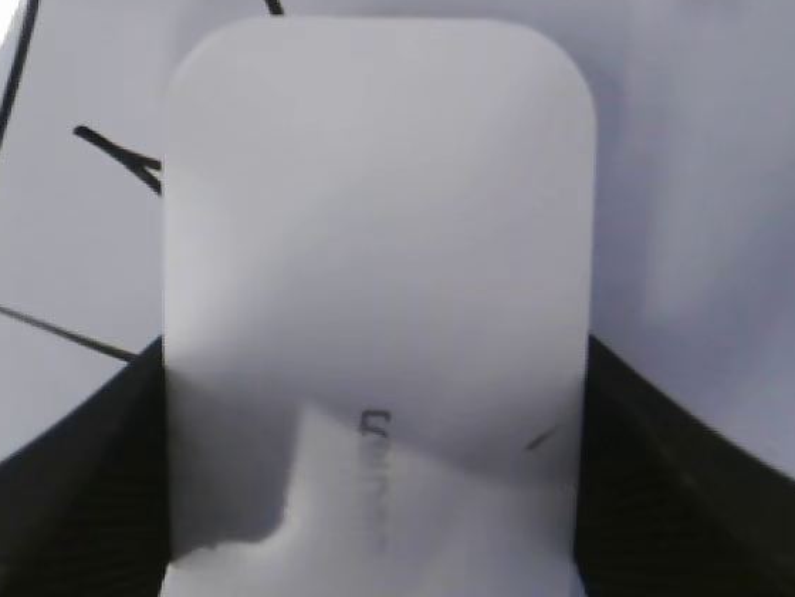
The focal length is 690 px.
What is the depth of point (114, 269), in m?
0.144
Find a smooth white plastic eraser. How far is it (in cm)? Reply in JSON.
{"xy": [378, 181], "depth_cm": 9.9}
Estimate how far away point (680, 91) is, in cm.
13.9
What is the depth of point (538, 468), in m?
0.102
